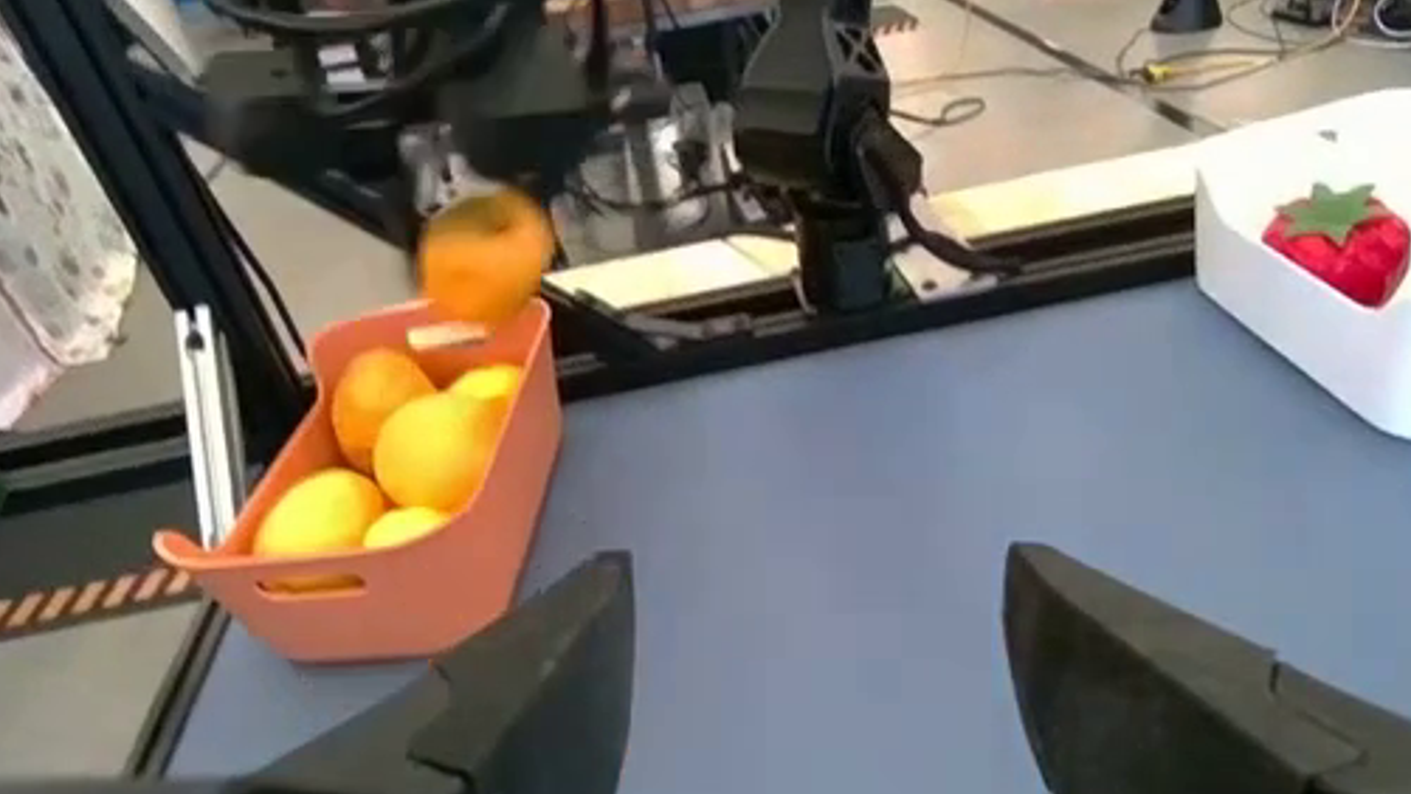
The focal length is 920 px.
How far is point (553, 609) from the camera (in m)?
0.087
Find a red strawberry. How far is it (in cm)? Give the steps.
Pixel: (1336, 232)
Edge pixels: (1297, 202), (1406, 272)
Size in pixels = √((1406 - 1297)² + (272 - 202)²) = 130 px
Actual size ≈ 6.0 cm
Depth = focal length × actual size / size in pixels = 920 × 6.0 / 130 = 42.5 cm
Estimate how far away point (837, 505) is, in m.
0.452
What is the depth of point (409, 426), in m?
0.444
